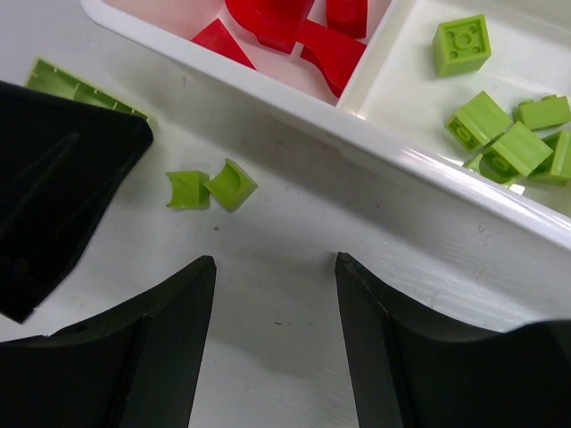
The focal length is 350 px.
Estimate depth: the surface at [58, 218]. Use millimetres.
114 mm
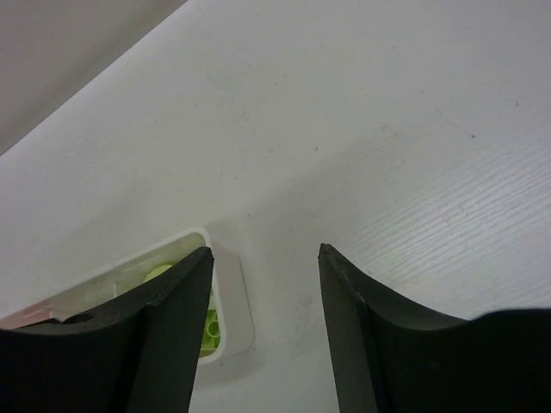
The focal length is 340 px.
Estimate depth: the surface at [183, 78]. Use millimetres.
421 mm
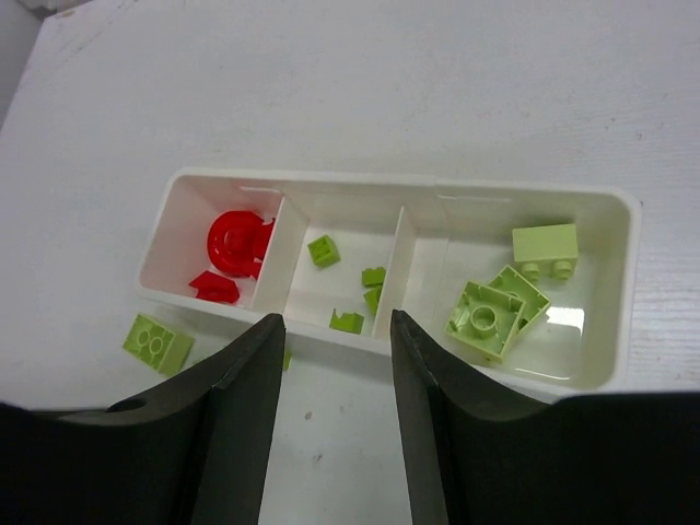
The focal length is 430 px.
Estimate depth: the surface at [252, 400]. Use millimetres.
106 mm
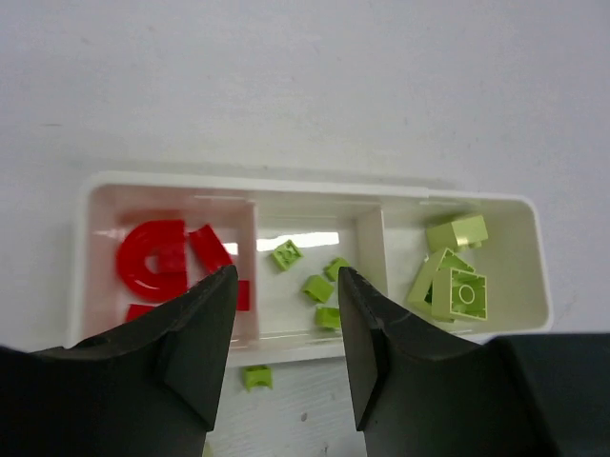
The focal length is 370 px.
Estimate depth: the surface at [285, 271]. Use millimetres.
262 mm
